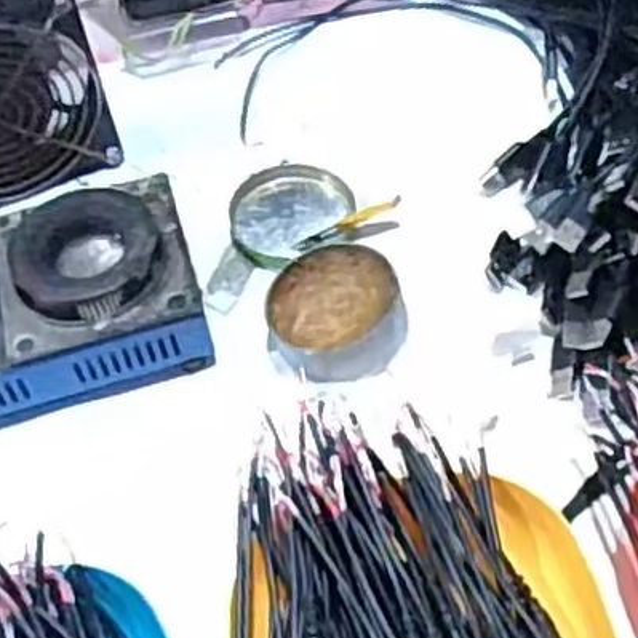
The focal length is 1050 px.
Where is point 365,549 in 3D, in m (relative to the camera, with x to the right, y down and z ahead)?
(0.018, 0.086, 0.401)

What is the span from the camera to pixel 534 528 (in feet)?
1.398

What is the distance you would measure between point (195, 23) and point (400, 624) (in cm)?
40.2

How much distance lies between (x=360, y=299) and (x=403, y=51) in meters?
0.205

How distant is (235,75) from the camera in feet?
2.083

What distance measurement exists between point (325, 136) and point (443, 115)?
7.0 cm

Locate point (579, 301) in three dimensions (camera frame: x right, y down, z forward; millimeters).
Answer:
(121, -8, 485)

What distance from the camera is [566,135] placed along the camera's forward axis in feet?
1.785

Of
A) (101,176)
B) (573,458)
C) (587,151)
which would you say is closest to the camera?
(573,458)

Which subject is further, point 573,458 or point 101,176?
point 101,176

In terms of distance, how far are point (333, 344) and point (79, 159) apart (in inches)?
7.64

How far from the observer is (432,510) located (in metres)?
0.418

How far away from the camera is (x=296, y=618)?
15.48 inches

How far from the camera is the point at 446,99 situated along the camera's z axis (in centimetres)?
60.7

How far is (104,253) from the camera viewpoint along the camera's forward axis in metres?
0.494

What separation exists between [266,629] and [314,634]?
23 mm

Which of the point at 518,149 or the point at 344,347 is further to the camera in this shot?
the point at 518,149

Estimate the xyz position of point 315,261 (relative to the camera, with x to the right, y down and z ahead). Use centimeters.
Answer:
(-0.1, -2.8, 50.9)

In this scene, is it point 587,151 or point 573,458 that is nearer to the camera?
point 573,458

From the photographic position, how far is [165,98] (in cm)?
63.2

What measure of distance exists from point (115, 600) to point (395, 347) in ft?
0.546

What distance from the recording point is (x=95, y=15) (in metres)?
0.682

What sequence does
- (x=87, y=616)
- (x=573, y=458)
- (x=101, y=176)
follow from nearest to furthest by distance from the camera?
1. (x=87, y=616)
2. (x=573, y=458)
3. (x=101, y=176)
